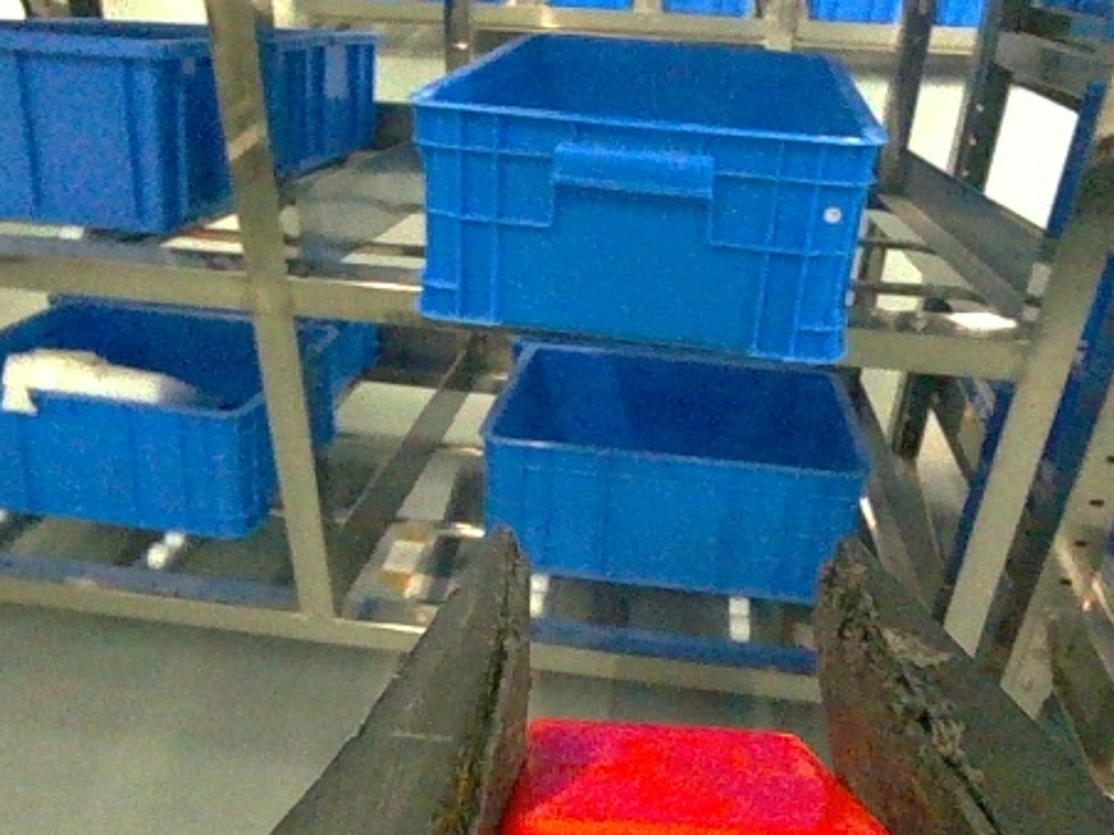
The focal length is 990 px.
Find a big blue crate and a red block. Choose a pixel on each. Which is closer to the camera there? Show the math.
Big blue crate: at (629, 188), depth ≈ 64.2 cm
Red block: at (629, 816), depth ≈ 7.6 cm
Depths: 7.6 < 64.2
Closer: red block
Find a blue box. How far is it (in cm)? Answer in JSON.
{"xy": [158, 469], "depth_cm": 113.3}
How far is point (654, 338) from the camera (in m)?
0.707
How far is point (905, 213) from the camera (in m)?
1.281
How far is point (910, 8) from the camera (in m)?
1.322
